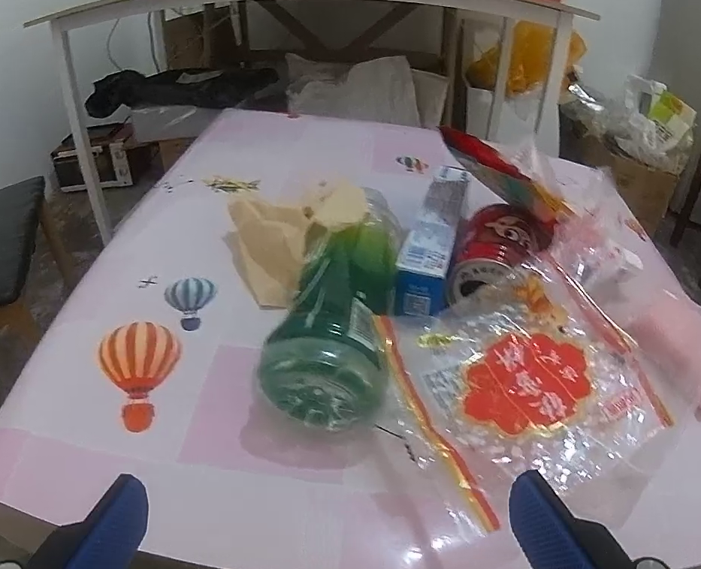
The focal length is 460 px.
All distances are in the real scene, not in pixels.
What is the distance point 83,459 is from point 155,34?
1.58 metres

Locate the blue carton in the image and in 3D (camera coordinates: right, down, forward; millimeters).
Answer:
(430, 258), at (56, -19, 323)

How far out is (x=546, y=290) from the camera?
0.26 meters

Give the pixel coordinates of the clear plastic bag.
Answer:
(531, 401)

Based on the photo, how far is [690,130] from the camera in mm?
1393

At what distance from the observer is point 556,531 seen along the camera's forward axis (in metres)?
0.08

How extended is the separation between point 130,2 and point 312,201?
818mm

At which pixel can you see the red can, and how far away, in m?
(501, 251), 0.307 m

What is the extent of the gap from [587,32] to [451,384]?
7.480 feet

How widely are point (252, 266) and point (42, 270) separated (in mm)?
1189

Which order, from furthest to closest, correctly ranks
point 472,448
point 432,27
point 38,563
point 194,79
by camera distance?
point 432,27, point 194,79, point 472,448, point 38,563

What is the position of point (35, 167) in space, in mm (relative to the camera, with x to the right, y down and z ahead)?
(-1169, -490, 1417)

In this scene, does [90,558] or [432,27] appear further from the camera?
[432,27]

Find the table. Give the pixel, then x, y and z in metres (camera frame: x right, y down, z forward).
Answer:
(216, 468), at (-0.074, 0.100, 0.233)

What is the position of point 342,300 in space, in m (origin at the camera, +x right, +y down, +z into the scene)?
(-0.004, 0.009, 0.249)

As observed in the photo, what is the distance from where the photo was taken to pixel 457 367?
0.24 metres

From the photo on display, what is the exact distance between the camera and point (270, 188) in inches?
19.99

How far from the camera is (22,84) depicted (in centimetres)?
125.3

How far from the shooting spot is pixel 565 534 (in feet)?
0.25

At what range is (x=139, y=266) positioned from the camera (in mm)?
378

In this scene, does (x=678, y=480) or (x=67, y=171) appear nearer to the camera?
(x=678, y=480)
